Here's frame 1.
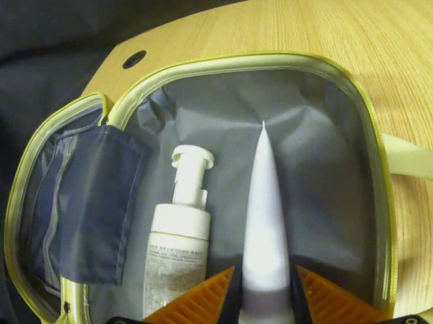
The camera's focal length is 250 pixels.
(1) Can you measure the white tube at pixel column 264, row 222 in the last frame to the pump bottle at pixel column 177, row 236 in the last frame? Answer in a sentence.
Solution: It comes to 0.058m.
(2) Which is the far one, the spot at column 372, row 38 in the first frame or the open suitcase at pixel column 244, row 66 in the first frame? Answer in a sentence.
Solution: My answer is the spot at column 372, row 38 in the first frame.
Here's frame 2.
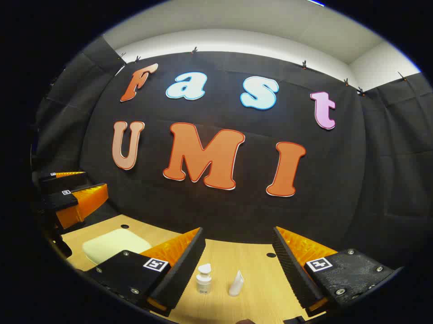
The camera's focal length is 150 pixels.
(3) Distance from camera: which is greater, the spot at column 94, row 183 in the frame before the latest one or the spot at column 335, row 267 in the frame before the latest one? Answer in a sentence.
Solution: The spot at column 94, row 183 in the frame before the latest one is deeper.
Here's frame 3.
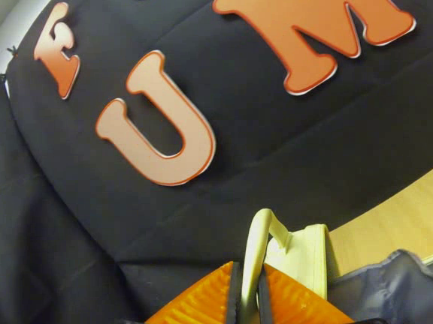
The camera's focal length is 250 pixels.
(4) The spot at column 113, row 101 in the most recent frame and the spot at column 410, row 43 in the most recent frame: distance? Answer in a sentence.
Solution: It comes to 0.766m.
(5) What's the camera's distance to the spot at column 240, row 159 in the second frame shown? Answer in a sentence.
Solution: The spot at column 240, row 159 in the second frame shown sits about 0.607m away.
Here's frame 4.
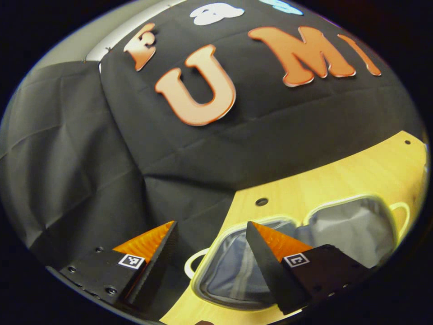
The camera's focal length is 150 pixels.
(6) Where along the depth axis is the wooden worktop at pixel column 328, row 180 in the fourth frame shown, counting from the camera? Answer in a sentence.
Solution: That's 0.452m.
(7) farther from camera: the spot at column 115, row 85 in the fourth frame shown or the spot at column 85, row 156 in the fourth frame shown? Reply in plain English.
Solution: the spot at column 115, row 85 in the fourth frame shown
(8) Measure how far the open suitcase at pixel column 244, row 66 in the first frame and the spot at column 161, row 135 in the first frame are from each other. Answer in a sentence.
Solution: My estimate is 0.113m.
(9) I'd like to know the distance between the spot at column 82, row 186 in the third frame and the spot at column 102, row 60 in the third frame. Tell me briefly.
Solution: roughly 0.474m
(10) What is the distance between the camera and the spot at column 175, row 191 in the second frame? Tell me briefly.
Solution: Depth: 0.658m.
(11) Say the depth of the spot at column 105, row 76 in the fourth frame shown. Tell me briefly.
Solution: Approximately 0.556m.
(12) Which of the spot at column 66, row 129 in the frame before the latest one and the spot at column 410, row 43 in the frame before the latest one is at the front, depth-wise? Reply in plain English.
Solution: Closer: the spot at column 410, row 43 in the frame before the latest one
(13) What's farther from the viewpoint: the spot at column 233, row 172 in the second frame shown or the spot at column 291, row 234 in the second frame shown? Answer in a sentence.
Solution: The spot at column 233, row 172 in the second frame shown is more distant.
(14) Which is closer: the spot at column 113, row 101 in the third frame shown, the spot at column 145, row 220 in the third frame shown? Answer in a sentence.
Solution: It looks like the spot at column 113, row 101 in the third frame shown is nearer.
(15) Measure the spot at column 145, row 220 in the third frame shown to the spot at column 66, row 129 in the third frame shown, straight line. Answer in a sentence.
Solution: It comes to 0.436m.
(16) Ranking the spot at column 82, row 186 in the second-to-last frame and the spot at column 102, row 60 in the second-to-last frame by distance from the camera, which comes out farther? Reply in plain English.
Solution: Farther: the spot at column 82, row 186 in the second-to-last frame
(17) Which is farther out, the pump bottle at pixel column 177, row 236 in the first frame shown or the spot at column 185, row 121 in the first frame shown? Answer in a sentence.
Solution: The spot at column 185, row 121 in the first frame shown, it's more distant.
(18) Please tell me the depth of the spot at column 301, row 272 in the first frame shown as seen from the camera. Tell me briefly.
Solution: Approximately 0.121m.
